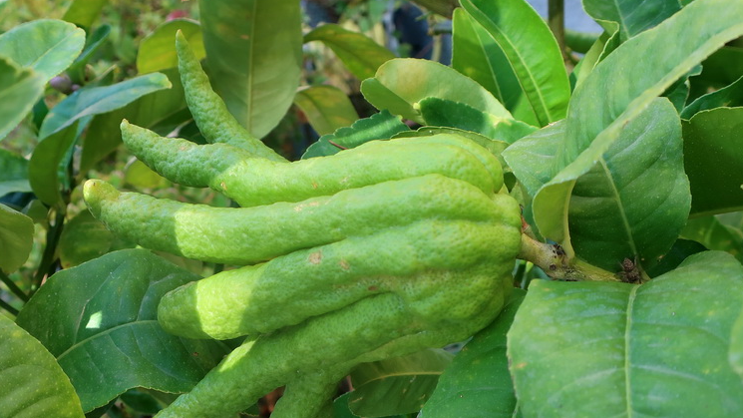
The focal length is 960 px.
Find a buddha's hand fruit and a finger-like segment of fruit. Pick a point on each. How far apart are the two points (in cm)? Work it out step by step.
Buddha's hand fruit: at (312, 260), depth ≈ 36.7 cm
Finger-like segment of fruit: at (287, 219), depth ≈ 37.1 cm
Difference in the image plane ≈ 1.9 cm
Depth difference = 37.1 - 36.7 = 0.4 cm
Distance = √(difference in the image plane² + depth difference²) = √(1.9² + 0.4²) = 1.9 cm
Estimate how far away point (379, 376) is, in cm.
52.2
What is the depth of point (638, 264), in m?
0.400
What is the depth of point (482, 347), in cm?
39.5
